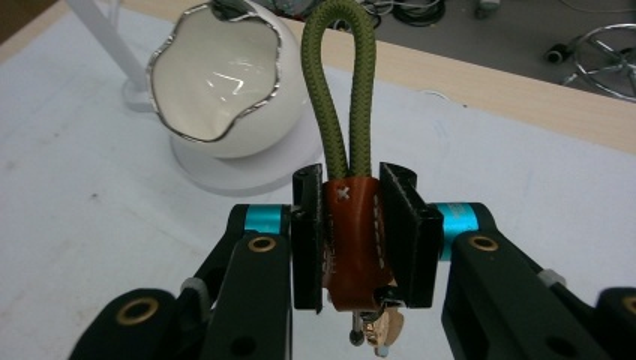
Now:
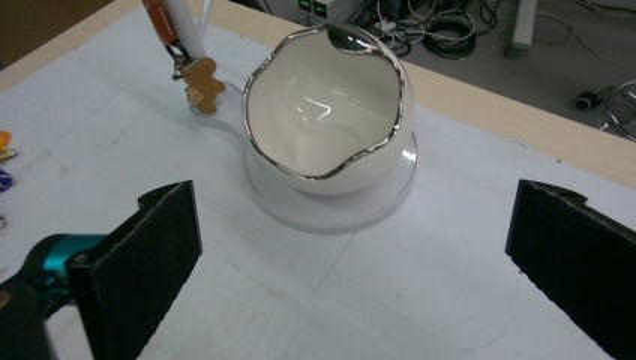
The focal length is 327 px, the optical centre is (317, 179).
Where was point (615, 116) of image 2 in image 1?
[582, 65]
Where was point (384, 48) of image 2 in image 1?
[262, 13]
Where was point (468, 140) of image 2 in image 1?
[381, 95]
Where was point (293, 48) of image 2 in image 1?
[191, 25]
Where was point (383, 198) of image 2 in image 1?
[294, 157]
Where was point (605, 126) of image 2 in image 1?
[573, 77]
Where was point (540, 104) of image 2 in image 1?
[512, 62]
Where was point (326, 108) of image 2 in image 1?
[237, 81]
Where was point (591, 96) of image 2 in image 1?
[562, 48]
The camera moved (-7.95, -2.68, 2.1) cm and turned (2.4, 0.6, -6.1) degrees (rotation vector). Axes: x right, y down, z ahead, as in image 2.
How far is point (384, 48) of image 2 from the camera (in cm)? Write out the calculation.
Match in image 1: (262, 13)
Lens distortion: small
With the camera's turn undone = (262, 13) rotated by (-2.4, -0.6, 6.1) degrees = (277, 25)
Shift in x = 277 - 384 = -107 px
Pixels from centre = 277 - 317 = -40 px
Depth = (focal length * move right - pixels from centre * move ahead) / shift = (327 * (-7.95) - (-40) * 2.1) / (-107) = (-2599.65 - (-84)) / (-107) = -2515.65 / (-107) = 23.5 cm
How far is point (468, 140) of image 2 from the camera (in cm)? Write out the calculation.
Match in image 1: (381, 95)
Lens distortion: small
With the camera's turn undone = (381, 95) rotated by (-2.4, -0.6, 6.1) degrees = (385, 117)
Shift in x = 385 - 468 = -83 px
Pixels from centre = 385 - 317 = 68 px
Depth = (focal length * move right - pixels from centre * move ahead) / shift = (327 * (-7.95) - 68 * 2.1) / (-83) = (-2599.65 - 142.8) / (-83) = -2742.45 / (-83) = 33.0 cm
